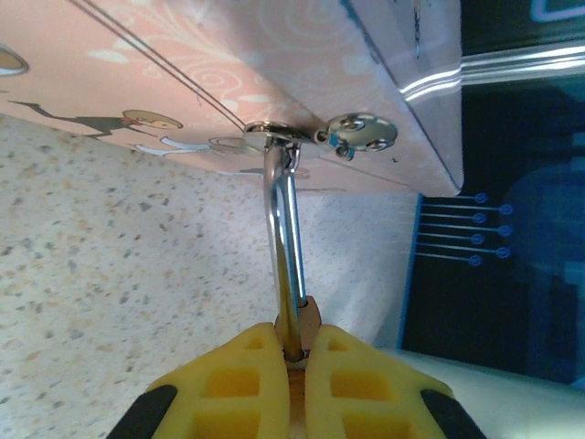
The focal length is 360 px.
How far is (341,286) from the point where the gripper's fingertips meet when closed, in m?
0.227

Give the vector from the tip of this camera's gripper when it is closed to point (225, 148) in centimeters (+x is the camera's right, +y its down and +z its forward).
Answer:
(-2.1, -5.5, 1.1)

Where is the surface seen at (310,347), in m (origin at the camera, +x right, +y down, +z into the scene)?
(0.004, 0.029, 0.079)

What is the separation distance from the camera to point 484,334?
1.787 feet

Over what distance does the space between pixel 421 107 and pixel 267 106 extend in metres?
0.034

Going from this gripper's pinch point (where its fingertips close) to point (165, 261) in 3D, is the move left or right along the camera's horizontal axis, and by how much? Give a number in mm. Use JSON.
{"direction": "left", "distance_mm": 53}

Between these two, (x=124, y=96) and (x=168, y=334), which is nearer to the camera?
(x=124, y=96)

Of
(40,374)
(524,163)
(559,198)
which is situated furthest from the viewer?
(524,163)

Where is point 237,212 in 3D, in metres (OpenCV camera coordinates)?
(-0.028, -0.003, 0.181)

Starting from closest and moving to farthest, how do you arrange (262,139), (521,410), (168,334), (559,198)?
(262,139)
(168,334)
(521,410)
(559,198)

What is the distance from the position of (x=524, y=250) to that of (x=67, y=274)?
0.624 metres

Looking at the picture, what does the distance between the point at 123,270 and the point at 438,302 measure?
56.6cm

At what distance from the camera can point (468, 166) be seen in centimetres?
63.5

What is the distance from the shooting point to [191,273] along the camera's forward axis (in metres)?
0.157

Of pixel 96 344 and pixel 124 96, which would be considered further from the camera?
pixel 96 344

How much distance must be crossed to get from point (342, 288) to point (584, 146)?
0.517m

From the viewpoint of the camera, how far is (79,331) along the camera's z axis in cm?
11.5

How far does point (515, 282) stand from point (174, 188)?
575 mm

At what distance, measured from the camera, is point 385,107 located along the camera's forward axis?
0.213ft

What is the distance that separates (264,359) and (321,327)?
0.78 inches

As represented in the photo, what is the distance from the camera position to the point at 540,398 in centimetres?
30.8

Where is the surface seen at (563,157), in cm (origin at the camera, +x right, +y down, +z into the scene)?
(43.9, -9.9, 56.9)

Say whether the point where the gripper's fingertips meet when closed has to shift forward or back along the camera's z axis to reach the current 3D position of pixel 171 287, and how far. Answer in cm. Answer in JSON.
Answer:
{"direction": "forward", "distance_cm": 5.5}

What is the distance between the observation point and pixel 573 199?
0.545 m

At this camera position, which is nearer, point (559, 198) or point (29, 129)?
point (29, 129)

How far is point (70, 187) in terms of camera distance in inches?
4.33

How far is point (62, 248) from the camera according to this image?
0.358 ft
